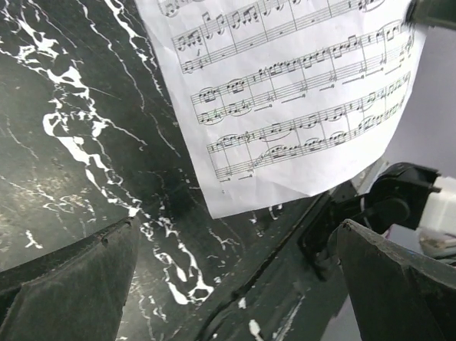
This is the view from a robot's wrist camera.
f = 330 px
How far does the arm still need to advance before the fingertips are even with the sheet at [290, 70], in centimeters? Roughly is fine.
Approximately 11 centimeters.
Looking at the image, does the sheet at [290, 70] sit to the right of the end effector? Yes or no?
yes
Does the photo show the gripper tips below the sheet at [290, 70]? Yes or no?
Yes.
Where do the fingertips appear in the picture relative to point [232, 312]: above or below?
Above.
